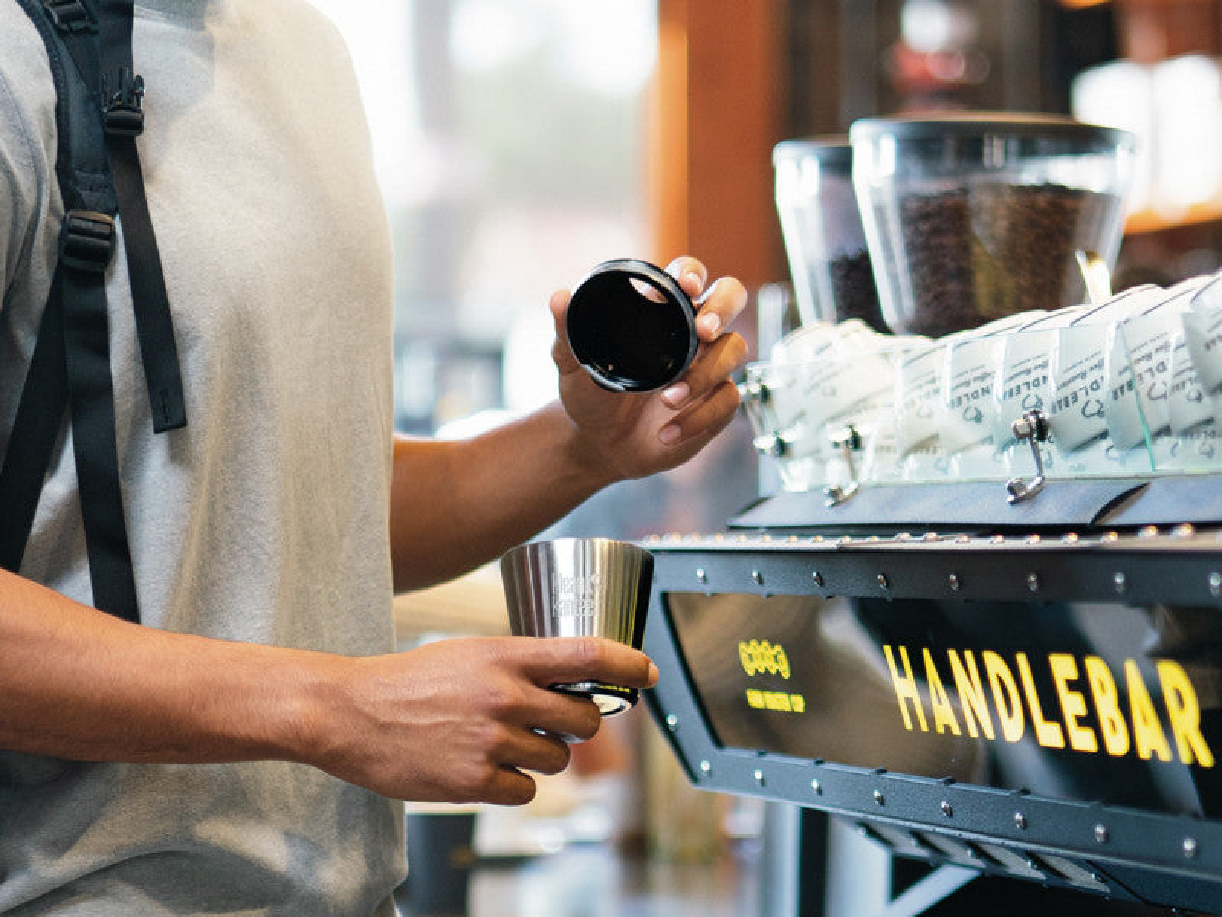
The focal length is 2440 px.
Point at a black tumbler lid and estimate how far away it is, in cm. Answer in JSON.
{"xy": [631, 326], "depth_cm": 143.2}
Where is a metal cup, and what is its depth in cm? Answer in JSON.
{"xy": [581, 599], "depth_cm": 127.8}
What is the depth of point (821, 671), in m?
1.387
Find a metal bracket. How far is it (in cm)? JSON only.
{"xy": [1033, 437], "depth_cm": 129.5}
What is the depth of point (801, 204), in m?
1.775
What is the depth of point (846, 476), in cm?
147.8
